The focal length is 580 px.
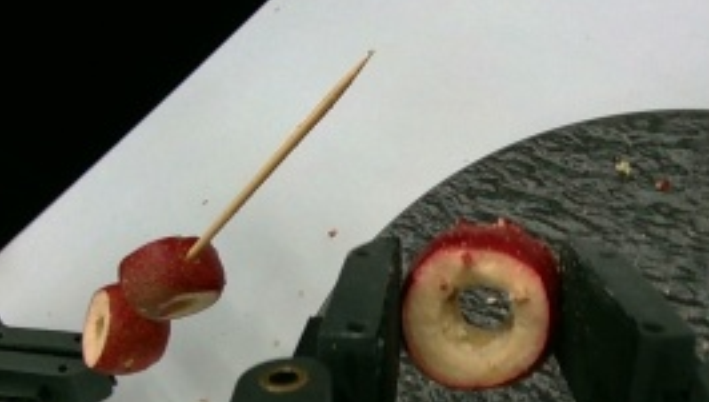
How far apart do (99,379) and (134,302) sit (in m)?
0.052

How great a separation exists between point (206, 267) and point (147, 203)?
0.220 metres

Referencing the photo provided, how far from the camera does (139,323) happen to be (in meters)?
0.197

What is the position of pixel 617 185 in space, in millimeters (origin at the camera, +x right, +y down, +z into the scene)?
(87, -6, 183)

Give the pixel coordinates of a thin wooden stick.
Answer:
(275, 155)

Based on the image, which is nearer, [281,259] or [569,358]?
[569,358]

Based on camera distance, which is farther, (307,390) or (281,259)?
(281,259)

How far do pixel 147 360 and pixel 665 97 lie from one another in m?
0.213

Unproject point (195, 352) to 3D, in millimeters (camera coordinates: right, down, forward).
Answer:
(-72, 70, 272)

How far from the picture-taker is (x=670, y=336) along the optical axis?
0.063 m

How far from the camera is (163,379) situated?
10.73 inches

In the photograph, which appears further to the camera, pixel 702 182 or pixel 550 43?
pixel 550 43

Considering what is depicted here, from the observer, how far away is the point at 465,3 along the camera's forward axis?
33.5cm

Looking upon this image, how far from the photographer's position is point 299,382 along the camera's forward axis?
0.226 feet

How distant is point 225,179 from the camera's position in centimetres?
35.4

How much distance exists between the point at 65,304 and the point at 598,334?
35.2cm

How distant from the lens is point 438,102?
0.291 meters

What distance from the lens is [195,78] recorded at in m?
0.466
